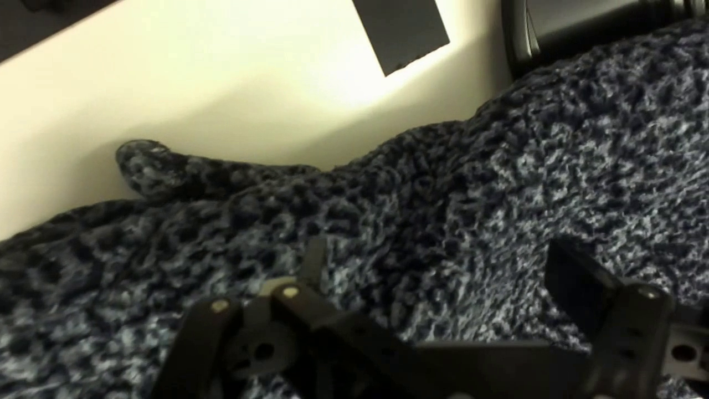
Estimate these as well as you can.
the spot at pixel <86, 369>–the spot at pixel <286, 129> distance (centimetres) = 16.5
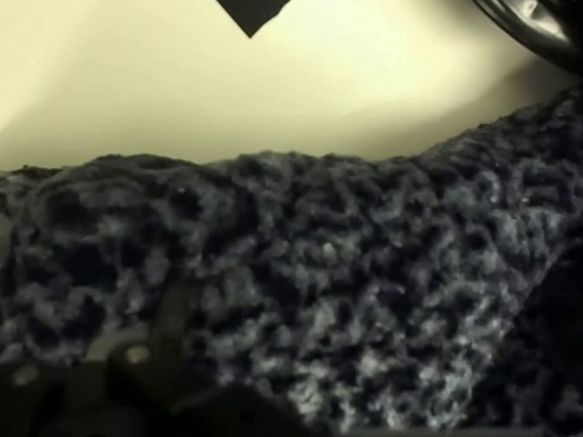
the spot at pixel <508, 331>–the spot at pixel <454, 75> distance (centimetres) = 11.8
